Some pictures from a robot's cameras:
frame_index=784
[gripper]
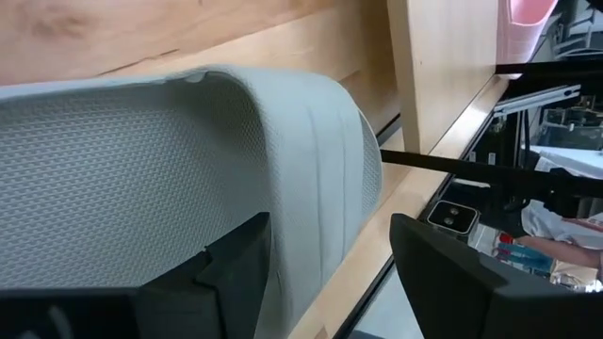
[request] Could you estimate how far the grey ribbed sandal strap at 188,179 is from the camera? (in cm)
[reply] about 12.9 centimeters
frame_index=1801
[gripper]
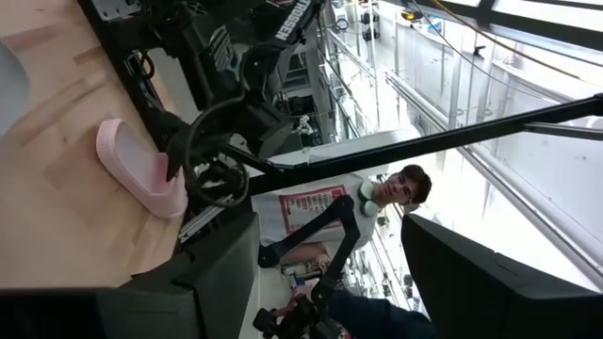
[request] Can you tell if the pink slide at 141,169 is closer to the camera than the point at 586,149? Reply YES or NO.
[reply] YES
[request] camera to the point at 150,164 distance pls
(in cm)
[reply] about 53.5 centimeters
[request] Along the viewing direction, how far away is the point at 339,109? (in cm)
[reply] about 515.6 centimeters
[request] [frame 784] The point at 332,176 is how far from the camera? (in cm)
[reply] about 12.0 centimeters
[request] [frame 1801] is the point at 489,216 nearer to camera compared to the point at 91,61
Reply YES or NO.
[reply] NO
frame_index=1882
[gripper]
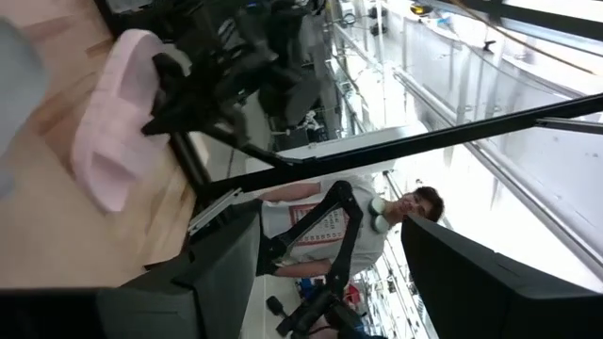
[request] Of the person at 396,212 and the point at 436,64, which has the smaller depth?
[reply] the person at 396,212
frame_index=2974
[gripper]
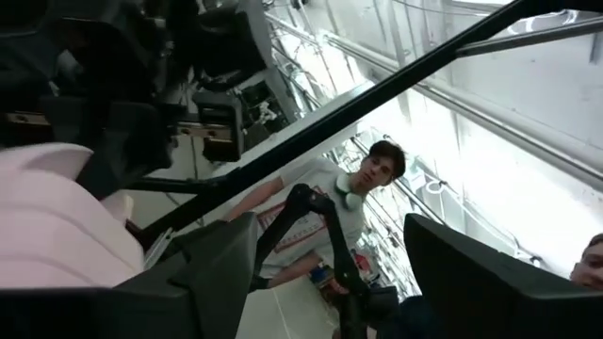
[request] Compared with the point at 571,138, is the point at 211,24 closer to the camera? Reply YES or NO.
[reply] YES
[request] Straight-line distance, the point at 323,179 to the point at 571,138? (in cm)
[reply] about 217.2 centimeters
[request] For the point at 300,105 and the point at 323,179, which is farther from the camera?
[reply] the point at 300,105
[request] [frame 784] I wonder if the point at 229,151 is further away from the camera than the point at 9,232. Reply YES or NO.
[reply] YES
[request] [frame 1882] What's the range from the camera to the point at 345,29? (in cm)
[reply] about 484.8 centimeters
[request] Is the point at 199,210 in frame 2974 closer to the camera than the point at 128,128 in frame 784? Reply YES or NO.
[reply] NO
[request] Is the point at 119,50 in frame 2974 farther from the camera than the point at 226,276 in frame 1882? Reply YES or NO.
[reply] YES
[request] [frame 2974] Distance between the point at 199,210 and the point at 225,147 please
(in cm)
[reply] about 43.7 centimeters
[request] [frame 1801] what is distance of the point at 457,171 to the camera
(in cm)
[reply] about 380.3 centimeters
